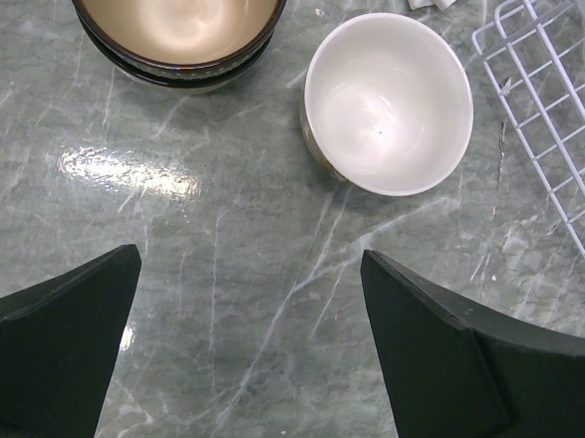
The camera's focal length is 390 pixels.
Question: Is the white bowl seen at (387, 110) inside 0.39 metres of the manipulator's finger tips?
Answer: Yes

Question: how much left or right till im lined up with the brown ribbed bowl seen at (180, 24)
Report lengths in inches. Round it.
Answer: 2 inches to the left

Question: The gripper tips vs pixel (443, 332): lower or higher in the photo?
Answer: Higher

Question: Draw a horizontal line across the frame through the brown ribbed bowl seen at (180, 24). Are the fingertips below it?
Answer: Yes

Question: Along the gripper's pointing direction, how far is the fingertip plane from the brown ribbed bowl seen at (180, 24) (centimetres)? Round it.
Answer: 16 centimetres

